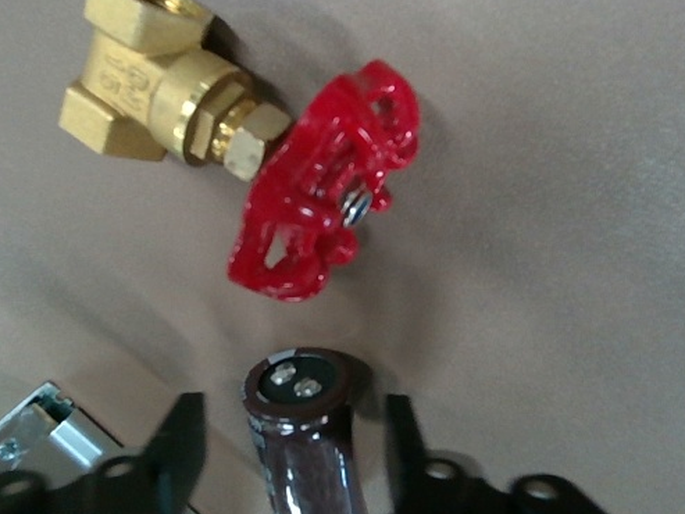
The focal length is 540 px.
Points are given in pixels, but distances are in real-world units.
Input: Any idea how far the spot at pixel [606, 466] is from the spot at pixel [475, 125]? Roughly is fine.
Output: Measured in 3D, the distance from the spot at pixel [606, 466] to the spot at pixel [475, 125] is 11cm.
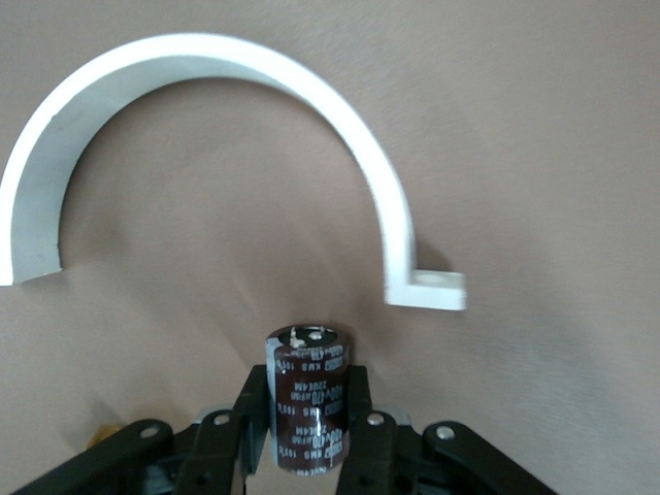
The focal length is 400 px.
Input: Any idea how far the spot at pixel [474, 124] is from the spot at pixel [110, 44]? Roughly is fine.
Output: Measured in 3D, the distance from the spot at pixel [474, 124] to the spot at pixel [110, 44] is 15cm.
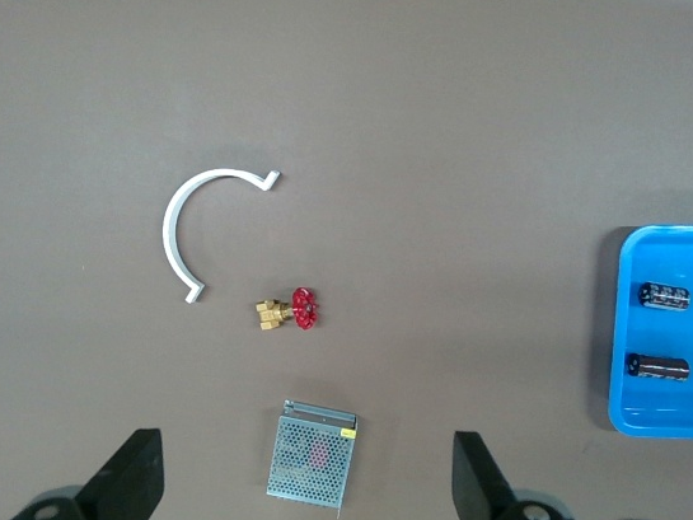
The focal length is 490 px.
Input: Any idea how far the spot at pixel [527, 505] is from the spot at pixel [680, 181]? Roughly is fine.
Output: Measured in 3D, the distance from the spot at pixel [527, 505] to the spot at pixel [680, 181] is 64cm.
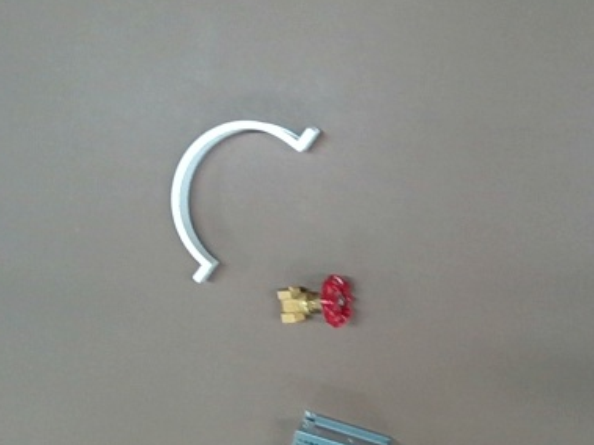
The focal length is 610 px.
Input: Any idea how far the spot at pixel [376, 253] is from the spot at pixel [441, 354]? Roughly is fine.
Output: Measured in 3D, the distance from the spot at pixel [376, 253] to the spot at pixel [441, 354] is 12cm.
